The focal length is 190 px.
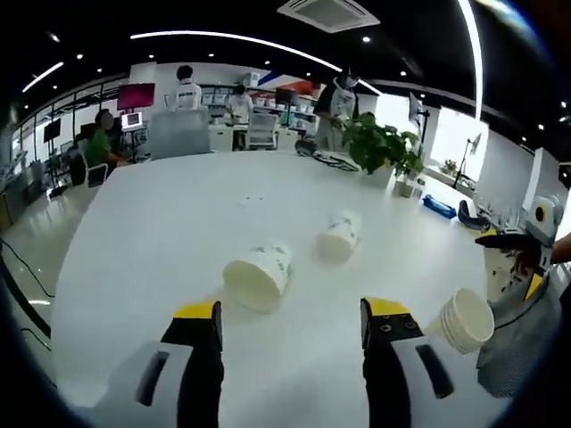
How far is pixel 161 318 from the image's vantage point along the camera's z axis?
0.164m

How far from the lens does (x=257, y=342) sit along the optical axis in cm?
17.1

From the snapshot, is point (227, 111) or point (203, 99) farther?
point (227, 111)

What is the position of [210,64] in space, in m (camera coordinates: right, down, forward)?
(-2.100, -3.905, 3.470)

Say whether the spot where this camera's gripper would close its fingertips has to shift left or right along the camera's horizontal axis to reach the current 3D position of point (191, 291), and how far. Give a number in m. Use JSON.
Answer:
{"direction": "left", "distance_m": 0.131}

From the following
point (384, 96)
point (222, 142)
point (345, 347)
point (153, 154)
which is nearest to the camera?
point (345, 347)

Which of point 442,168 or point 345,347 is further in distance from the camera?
point 442,168

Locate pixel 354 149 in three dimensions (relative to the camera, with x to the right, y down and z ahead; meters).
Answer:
(0.285, -0.281, 0.764)

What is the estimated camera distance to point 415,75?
9.514 feet

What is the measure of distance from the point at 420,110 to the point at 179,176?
248.0cm

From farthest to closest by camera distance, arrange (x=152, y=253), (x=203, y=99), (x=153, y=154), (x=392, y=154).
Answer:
(x=203, y=99)
(x=153, y=154)
(x=392, y=154)
(x=152, y=253)

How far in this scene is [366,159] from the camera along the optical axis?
725mm

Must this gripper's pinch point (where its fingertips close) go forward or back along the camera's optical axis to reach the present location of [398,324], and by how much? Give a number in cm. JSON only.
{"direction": "back", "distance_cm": 5.8}

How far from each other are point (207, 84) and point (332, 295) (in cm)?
526.0

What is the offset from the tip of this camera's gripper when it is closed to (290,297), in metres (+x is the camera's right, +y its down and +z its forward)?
(0.003, 0.063, 0.112)

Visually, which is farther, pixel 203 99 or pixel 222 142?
pixel 203 99

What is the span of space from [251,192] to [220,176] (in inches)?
6.32

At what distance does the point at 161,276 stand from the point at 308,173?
0.654m

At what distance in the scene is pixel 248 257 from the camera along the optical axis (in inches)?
7.83

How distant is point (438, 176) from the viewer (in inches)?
100.76

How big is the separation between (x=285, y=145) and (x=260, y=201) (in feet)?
9.418

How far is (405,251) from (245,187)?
18.04 inches

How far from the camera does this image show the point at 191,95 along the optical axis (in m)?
1.653

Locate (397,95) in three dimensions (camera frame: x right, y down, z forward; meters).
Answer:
(3.404, -3.713, 4.393)

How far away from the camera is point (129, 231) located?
284 mm

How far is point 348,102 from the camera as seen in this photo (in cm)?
143.1

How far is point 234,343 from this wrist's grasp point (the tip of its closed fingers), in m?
0.118
